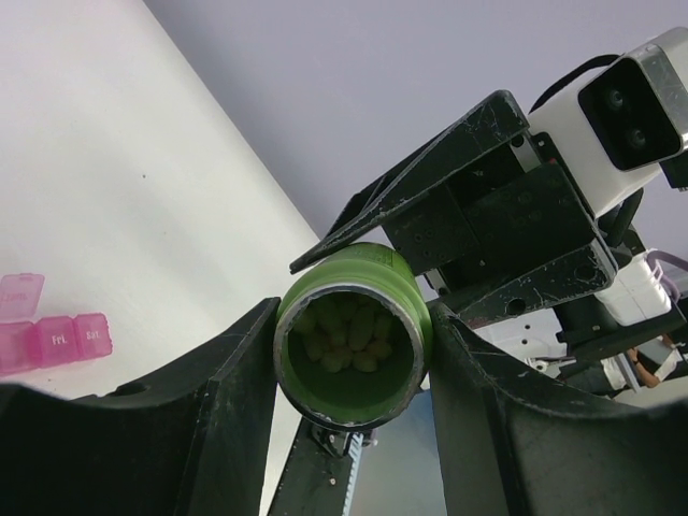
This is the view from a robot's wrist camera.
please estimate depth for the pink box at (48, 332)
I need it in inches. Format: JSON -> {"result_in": 13.3}
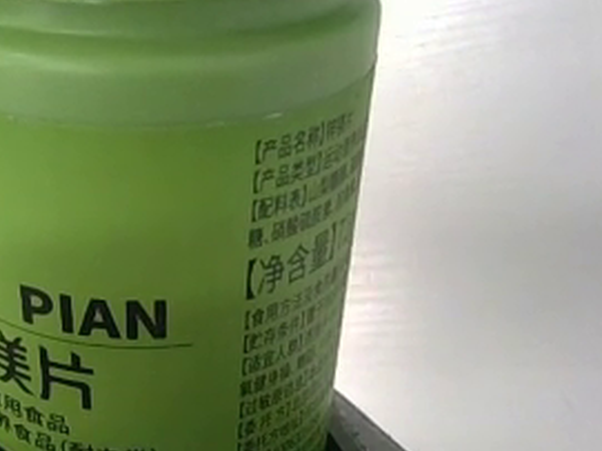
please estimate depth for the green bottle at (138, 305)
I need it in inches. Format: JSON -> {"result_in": 3.2}
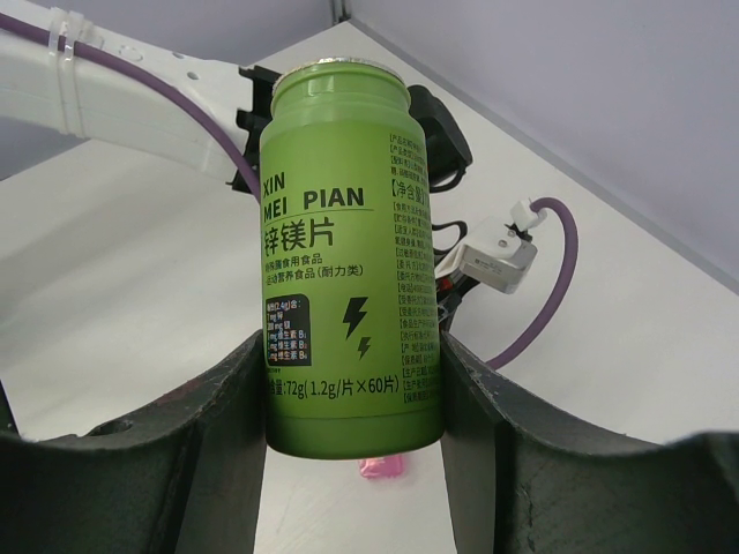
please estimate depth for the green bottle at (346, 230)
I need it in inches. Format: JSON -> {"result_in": 4.3}
